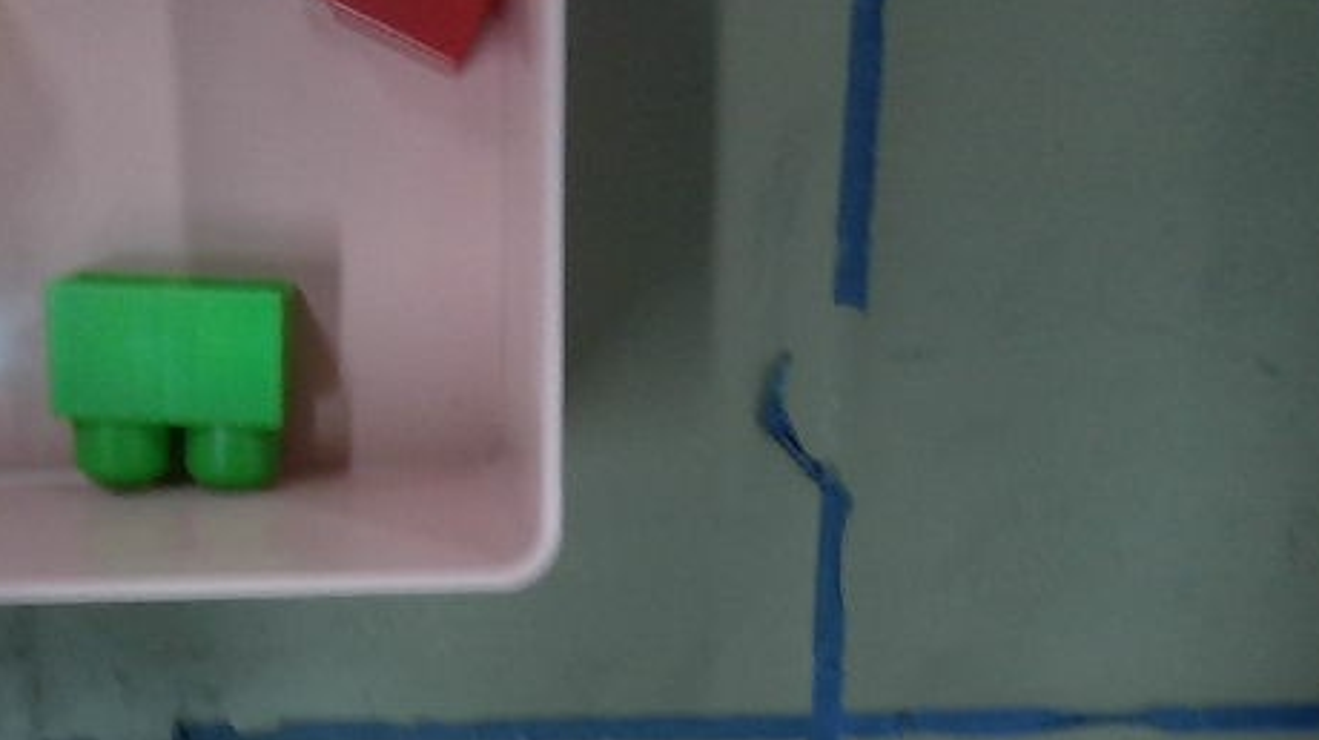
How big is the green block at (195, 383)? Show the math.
Physical size: about 6.3 cm
Endpoints: (52, 378), (284, 387)
Size in pixels = sqrt((284 - 52)^2 + (387 - 378)^2) = 232 px
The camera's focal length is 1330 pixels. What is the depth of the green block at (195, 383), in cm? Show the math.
Depth = focal length * physical size / size in pixels = 1330 * 6.3 / 232 = 36.1 cm
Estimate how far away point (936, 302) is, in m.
0.40
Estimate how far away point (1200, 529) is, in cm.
41.9
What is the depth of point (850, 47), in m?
0.38
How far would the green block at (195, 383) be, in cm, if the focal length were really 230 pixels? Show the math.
Depth = focal length * physical size / size in pixels = 230 * 6.3 / 232 = 6.2 cm
